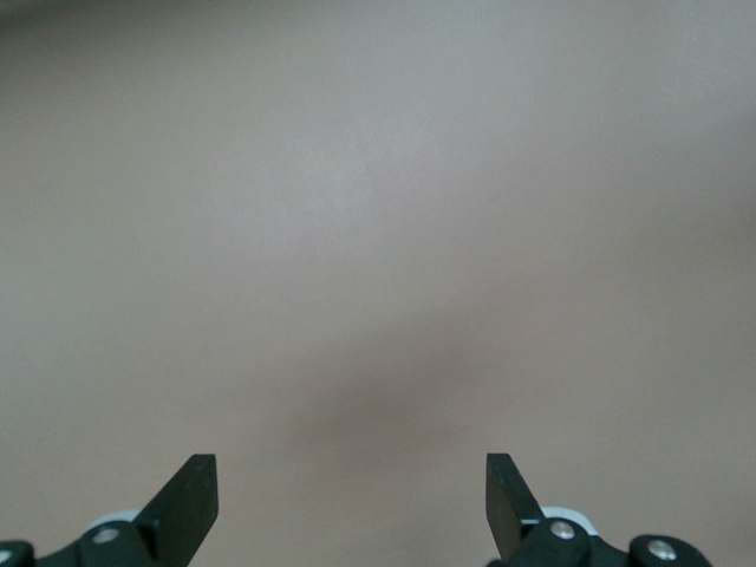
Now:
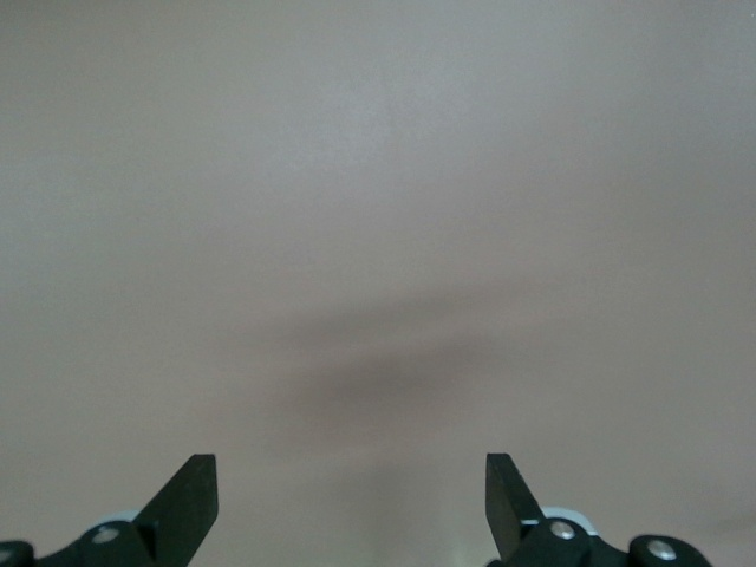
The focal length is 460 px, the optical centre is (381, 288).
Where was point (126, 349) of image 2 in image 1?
[136, 446]
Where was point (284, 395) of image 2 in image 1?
[303, 469]
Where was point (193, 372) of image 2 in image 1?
hidden
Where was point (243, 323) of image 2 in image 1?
[253, 401]
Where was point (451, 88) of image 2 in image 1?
[426, 141]
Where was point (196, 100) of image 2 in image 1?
[179, 189]
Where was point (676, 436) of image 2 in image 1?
[708, 449]
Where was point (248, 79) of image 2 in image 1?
[228, 162]
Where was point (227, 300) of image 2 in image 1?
[233, 381]
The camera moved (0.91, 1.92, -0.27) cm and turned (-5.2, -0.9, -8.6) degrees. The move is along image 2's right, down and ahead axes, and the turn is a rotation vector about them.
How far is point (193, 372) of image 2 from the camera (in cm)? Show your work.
Match in image 1: hidden, so can't triangulate
Depth by eye ≈ 57.5 cm
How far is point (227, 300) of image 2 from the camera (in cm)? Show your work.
Match in image 1: (233, 381)
Lens distortion: small
With the camera's turn undone = (233, 381) rotated by (5.2, 0.9, 8.6) degrees = (234, 316)
Parallax in y = 316 − 300 = 16 px
Pixels from centre = 316 − 288 = 28 px
Depth = (focal length × move down − pixels from centre × move ahead) / parallax = (460 × 1.92 − 28 × (-0.27)) / 16 = (883.2 − (-7.56)) / 16 = 890.76 / 16 = 55.7 cm
